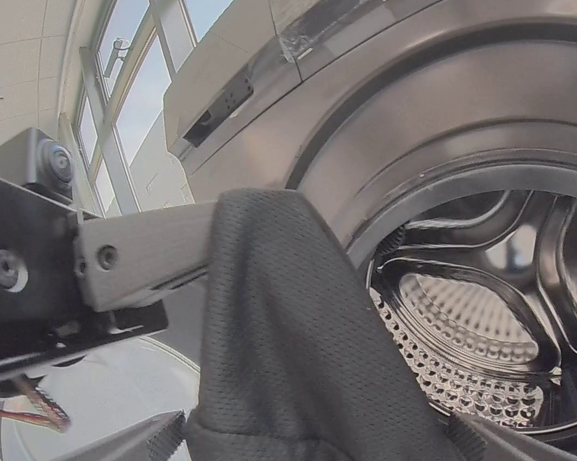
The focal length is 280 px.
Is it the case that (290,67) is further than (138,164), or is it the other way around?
(138,164)

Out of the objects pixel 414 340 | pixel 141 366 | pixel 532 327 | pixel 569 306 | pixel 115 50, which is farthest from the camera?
pixel 115 50

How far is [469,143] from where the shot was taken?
144mm

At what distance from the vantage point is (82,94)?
279.0 cm

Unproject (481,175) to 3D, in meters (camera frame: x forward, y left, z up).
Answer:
(0.139, -0.108, 0.035)

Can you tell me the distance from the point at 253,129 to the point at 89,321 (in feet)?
0.660

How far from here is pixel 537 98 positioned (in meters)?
0.111

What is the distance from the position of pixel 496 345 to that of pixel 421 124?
1.582 feet

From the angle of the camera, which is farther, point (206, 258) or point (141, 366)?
point (141, 366)

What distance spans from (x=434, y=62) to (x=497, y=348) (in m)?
0.515

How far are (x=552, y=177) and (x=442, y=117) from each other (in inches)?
2.80

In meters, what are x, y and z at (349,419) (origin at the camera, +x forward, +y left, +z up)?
(0.072, -0.018, -0.057)

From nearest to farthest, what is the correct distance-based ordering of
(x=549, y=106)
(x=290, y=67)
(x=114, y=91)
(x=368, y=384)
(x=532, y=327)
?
1. (x=368, y=384)
2. (x=549, y=106)
3. (x=290, y=67)
4. (x=532, y=327)
5. (x=114, y=91)

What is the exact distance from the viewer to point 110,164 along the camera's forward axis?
7.989ft

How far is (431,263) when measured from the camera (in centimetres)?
46.3

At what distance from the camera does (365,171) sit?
0.646 feet

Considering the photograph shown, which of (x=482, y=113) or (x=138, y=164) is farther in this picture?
(x=138, y=164)

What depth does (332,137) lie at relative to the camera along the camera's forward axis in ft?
0.670

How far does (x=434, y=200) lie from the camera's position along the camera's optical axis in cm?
16.2

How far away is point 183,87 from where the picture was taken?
296 millimetres

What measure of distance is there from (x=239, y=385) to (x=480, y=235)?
1.436 feet

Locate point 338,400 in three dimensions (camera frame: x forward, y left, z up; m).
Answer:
(0.074, -0.014, -0.051)

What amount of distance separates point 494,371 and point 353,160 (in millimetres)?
503
